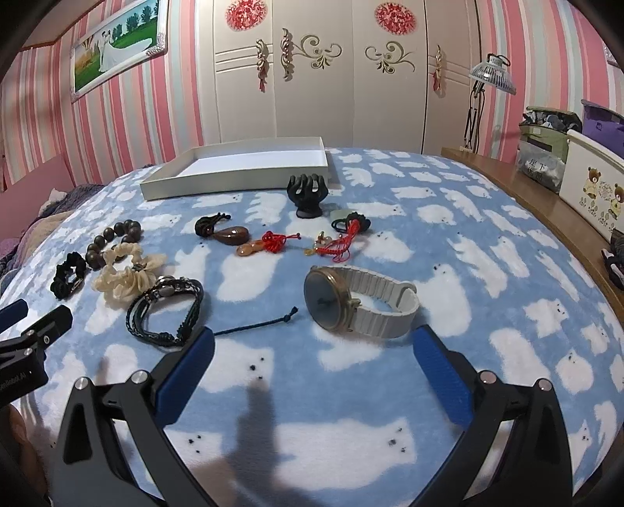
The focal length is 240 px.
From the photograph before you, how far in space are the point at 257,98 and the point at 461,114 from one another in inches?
45.42

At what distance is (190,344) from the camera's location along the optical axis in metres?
0.087

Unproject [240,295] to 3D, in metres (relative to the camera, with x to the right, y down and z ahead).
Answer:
(-0.058, 0.032, 0.183)

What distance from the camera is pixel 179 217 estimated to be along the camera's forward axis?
0.964 feet

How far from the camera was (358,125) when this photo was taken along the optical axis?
3.673 ft

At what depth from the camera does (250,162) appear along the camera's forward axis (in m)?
0.473

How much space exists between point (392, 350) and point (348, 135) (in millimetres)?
1239

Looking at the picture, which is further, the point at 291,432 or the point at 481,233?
the point at 481,233

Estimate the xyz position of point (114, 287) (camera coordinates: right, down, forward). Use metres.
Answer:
(-0.175, 0.028, 0.157)

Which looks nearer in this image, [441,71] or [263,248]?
[263,248]

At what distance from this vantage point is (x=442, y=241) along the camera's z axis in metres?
0.241

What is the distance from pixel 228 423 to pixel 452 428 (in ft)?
0.421

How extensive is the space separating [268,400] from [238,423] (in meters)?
0.023

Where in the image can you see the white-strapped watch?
[362,304]

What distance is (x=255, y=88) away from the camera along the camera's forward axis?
0.978 meters

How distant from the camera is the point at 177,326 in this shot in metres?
0.156

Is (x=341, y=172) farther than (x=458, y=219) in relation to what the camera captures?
Yes

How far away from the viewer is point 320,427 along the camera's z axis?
0.345 ft
